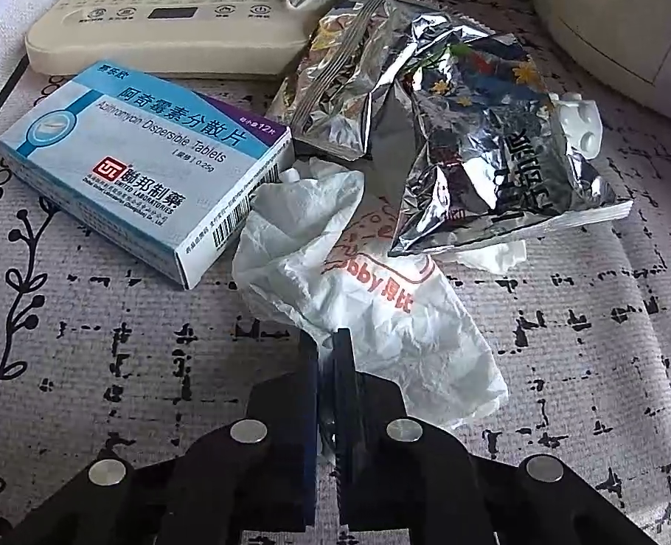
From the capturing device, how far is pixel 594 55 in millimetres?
231

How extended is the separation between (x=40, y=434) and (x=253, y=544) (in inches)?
2.71

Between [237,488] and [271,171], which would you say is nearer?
[237,488]

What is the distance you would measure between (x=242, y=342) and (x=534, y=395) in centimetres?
9.4

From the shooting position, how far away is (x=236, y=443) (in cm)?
7.7

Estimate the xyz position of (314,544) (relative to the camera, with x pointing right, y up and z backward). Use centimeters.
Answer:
(-0.5, -7.2, -10.4)

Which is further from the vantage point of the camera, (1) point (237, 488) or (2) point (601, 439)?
(2) point (601, 439)

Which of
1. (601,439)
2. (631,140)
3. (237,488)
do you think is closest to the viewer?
(237,488)

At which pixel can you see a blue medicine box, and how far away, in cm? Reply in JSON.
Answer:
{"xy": [147, 171], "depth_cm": 13.5}

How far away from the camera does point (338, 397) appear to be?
9.6cm

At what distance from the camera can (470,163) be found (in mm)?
133

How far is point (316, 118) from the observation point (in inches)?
6.22

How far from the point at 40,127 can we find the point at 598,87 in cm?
31.9

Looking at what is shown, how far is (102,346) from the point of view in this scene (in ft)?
0.413

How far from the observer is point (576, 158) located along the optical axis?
0.423ft

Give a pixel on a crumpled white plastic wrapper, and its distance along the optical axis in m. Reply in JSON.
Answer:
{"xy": [380, 289], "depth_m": 0.136}

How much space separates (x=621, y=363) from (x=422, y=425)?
0.346 ft

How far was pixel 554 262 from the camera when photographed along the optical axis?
0.538 ft

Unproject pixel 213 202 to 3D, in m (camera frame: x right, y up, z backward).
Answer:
(-0.037, 0.021, -0.132)
